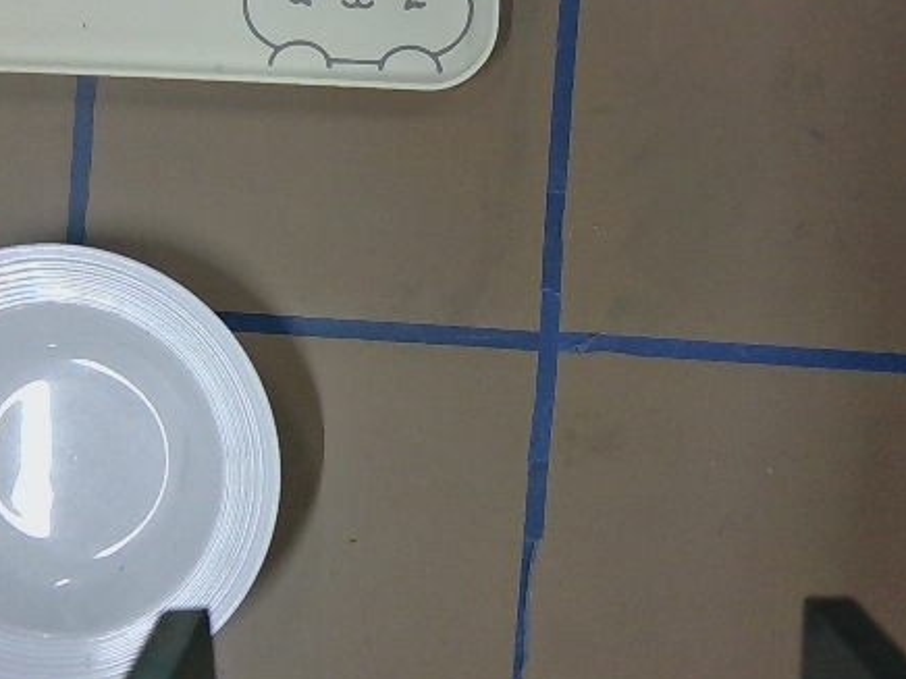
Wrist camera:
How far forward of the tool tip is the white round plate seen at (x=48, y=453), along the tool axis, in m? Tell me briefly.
Around 0.326 m forward.

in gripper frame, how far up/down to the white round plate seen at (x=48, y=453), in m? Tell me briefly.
It's 0.069 m down.

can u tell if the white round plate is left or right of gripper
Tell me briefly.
I'm going with left.

